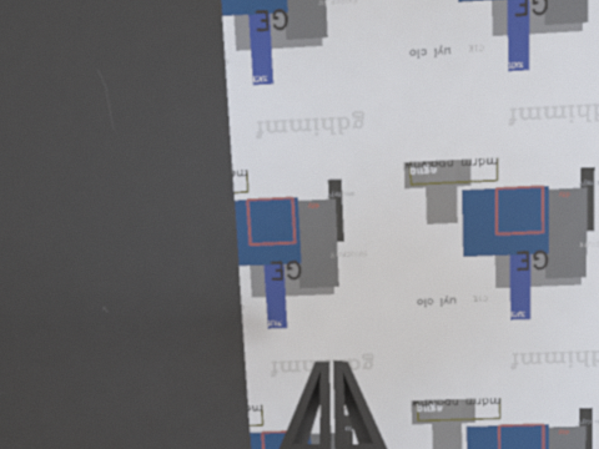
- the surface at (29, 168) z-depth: 6 in
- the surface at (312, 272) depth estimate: 6 in
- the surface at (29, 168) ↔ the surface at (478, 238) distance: 5 in
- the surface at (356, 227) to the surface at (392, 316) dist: 1 in
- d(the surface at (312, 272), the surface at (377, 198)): 1 in
